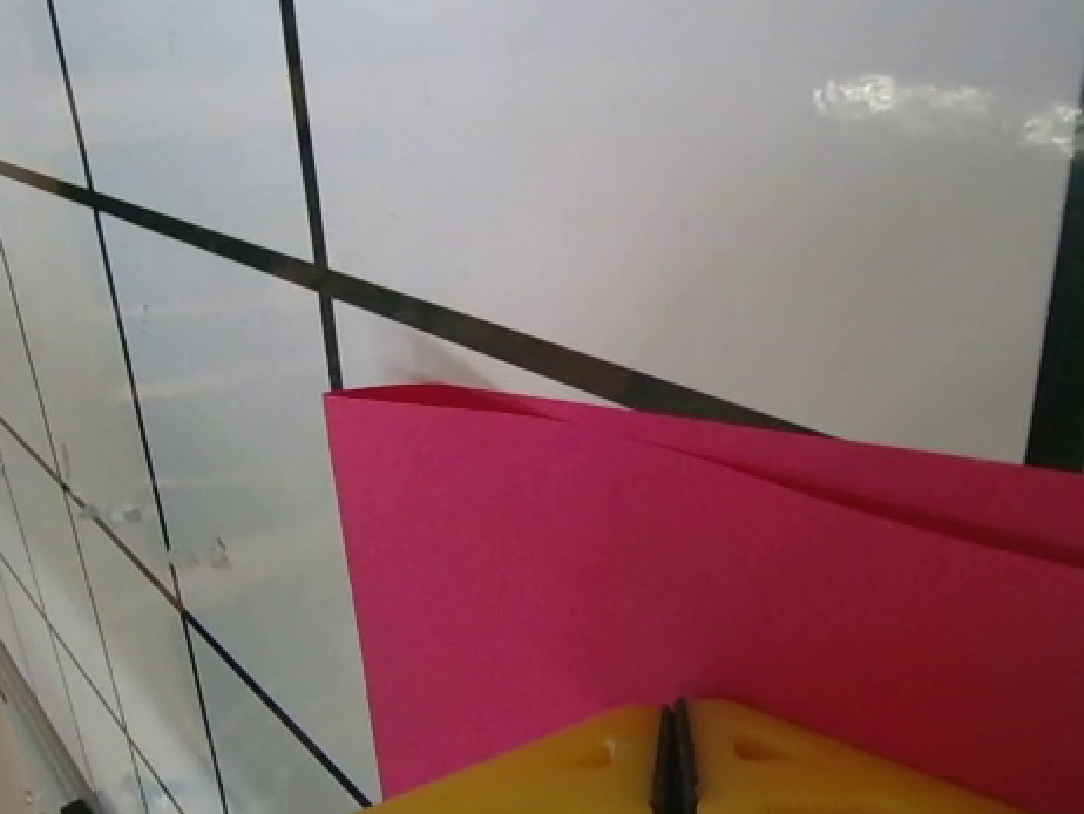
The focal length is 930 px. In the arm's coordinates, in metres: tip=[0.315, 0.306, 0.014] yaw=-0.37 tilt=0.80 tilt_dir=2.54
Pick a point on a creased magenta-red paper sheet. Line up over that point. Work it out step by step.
Creased magenta-red paper sheet: pixel (554, 573)
Where the gripper would land: (694, 739)
Error right in the image ≈ -0.016 m
Error up in the image ≈ 0.014 m
Image right, in the arm's axes = (cos(yaw), sin(yaw)) = (cos(-0.37), sin(-0.37)) = (0.932, -0.362)
Image up, in the arm's axes = (-sin(yaw), cos(yaw)) = (0.362, 0.932)
Move = error right × image right + error up × image up = -0.016 × (0.932, -0.362) + 0.014 × (0.362, 0.932) = (-0.010, 0.019) m
Target = tip + move = (0.315, 0.306) + (-0.010, 0.019) = (0.305, 0.325) m
Distance to move = √((-0.010)² + 0.019²) = 0.021 m
Lined up already (within 0.02 m)? 0.021 ≥ 0.02, so no
